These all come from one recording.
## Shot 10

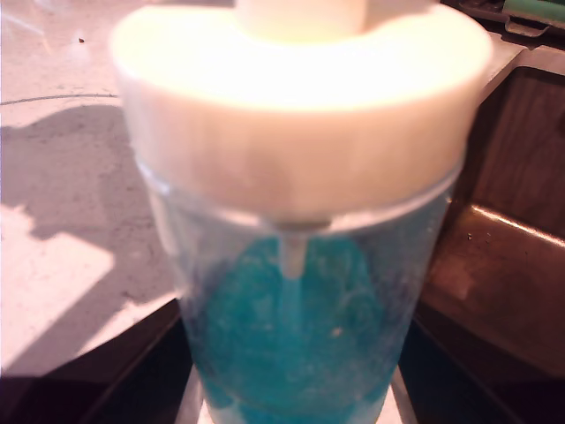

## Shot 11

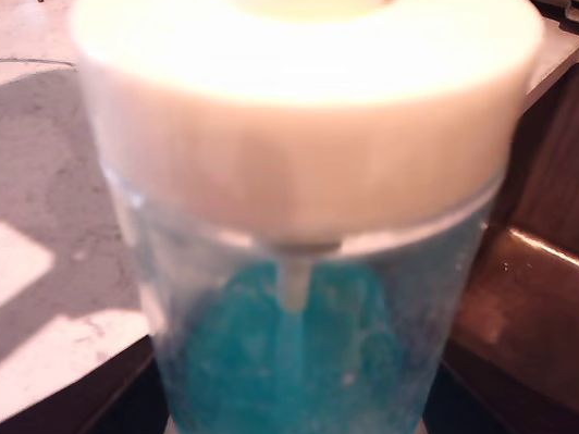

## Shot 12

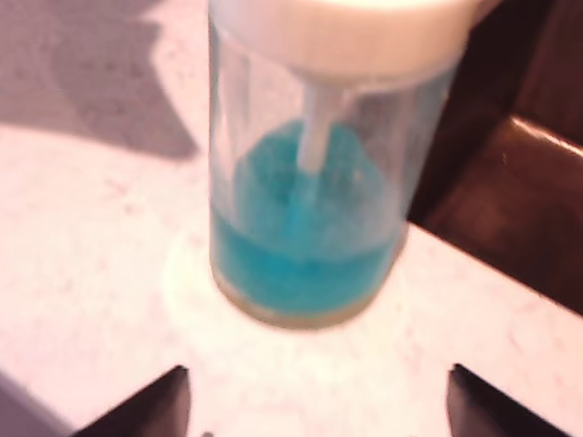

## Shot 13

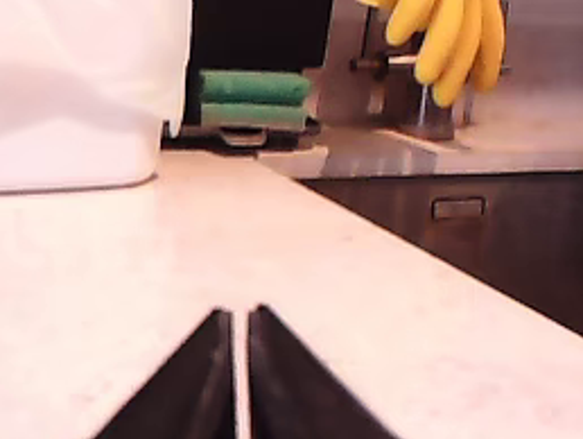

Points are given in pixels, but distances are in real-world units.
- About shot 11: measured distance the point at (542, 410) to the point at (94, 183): 7.8 inches.
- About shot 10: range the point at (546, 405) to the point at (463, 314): 16.8 inches.
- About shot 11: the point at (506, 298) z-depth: 19.7 inches.
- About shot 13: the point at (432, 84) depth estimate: 33.0 inches.
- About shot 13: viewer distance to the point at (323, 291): 21.4 inches.
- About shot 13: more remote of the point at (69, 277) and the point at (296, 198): The point at (296, 198).
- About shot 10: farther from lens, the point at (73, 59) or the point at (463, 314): The point at (463, 314).
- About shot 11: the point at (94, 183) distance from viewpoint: 8.8 inches.
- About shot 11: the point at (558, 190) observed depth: 19.9 inches.
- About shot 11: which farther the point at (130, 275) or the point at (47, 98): The point at (47, 98).
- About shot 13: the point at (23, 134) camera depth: 25.3 inches.
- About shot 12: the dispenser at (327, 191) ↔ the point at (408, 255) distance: 3.3 inches.
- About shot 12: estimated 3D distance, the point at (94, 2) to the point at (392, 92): 9.2 inches.
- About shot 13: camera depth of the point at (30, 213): 24.4 inches.
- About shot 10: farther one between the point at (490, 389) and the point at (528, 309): The point at (528, 309).
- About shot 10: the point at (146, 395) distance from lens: 3.6 inches.
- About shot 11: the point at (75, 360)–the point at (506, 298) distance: 17.7 inches.
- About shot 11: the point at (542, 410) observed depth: 3.3 inches.
